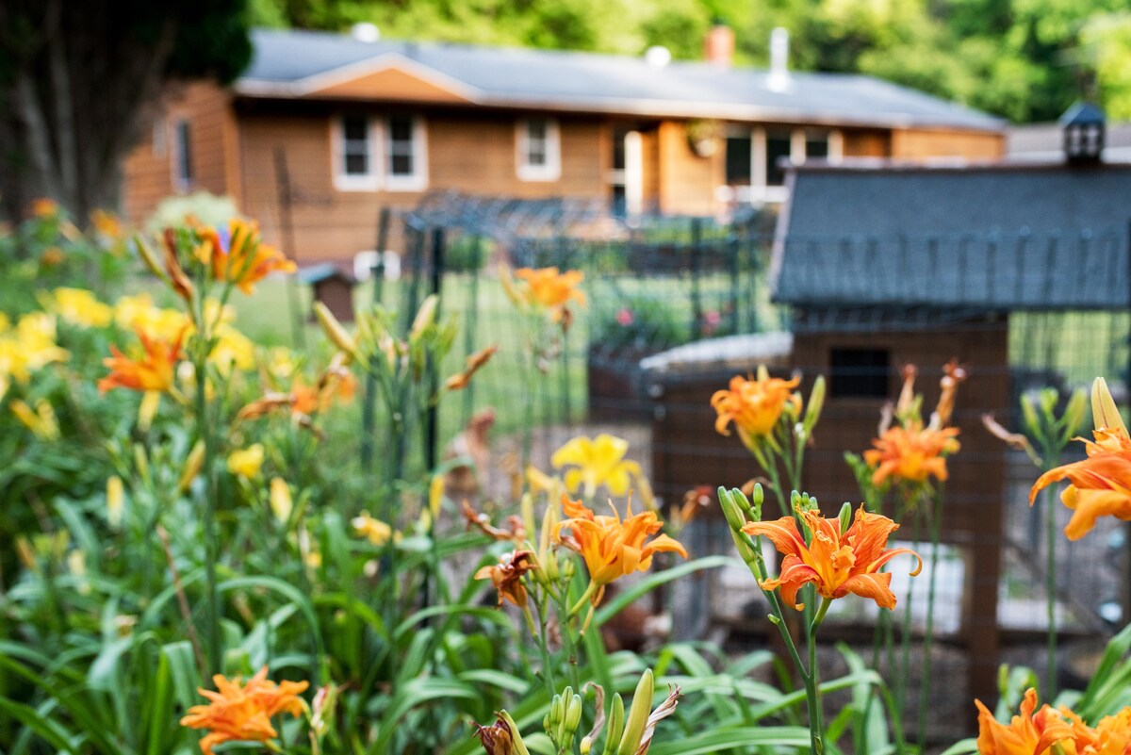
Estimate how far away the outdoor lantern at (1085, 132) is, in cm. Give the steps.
Opposite edges: (1082, 100), (1082, 164)
Actual size ~ 16.4 cm
Apparent size = 164 - 100 = 64 px
Focal length ~ 1020 px
Depth = focal length * actual size / apparent size = 1020 * 16.4 / 64 = 261.4 cm
